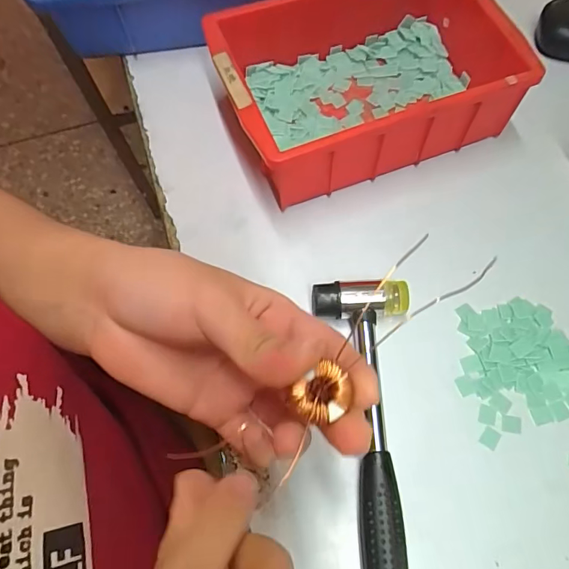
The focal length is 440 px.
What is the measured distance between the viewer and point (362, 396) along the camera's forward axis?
15.8cm

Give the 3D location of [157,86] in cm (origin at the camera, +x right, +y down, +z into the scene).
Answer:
(-10.1, -15.9, 37.1)

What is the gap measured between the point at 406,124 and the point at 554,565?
267 mm

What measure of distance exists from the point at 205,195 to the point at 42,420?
192 mm

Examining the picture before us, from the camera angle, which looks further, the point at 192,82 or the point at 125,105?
the point at 125,105

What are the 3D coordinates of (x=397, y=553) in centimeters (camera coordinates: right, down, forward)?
(5.8, 13.7, 21.5)

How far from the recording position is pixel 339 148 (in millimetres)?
271

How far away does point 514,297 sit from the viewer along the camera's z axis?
0.936ft

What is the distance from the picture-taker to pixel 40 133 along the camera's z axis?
1.313 m

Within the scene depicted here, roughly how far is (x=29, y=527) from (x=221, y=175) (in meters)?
0.243

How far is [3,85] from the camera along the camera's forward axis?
1.350 metres

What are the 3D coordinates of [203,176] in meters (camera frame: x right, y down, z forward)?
(-0.058, -0.079, 0.332)

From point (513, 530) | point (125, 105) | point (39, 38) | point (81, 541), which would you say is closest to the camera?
point (81, 541)

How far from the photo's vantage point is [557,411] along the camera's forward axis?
254mm

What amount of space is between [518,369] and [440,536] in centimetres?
11.0

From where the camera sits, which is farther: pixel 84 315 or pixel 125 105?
pixel 125 105

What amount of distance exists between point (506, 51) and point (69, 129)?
1.284 meters

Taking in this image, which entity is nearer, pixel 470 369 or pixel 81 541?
pixel 81 541

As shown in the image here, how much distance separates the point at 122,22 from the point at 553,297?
371mm

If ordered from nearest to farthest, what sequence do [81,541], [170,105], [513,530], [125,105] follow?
[81,541], [513,530], [170,105], [125,105]

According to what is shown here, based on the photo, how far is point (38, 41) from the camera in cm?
137.9

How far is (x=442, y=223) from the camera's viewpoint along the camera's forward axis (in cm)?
30.5

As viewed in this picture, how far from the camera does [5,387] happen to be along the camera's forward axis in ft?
0.570
